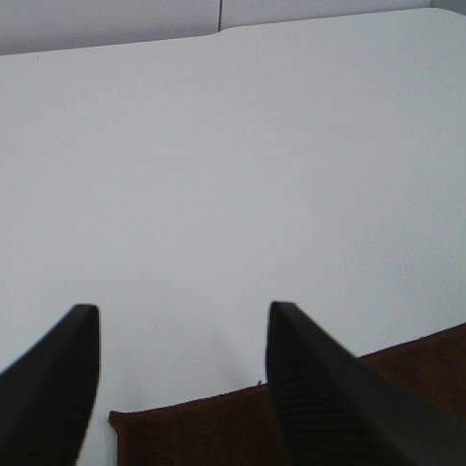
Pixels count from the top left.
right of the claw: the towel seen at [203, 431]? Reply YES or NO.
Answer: YES.
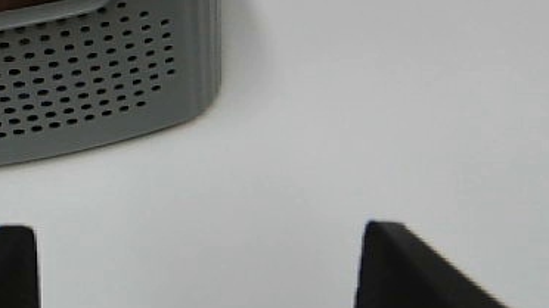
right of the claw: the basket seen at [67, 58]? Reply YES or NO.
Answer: NO.
